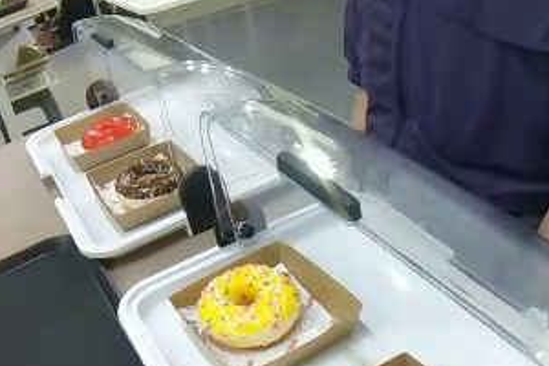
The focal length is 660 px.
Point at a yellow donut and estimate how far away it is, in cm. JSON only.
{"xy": [247, 306], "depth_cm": 58.6}
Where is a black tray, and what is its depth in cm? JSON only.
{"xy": [19, 365], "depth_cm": 61.8}
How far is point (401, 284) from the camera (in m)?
0.63
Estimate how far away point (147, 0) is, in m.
1.87
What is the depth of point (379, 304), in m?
0.61
